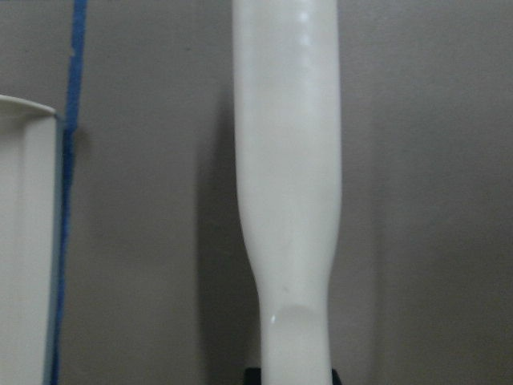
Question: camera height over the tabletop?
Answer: The camera is at 25.5 centimeters.

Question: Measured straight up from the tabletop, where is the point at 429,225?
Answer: It's 0.0 centimeters up.

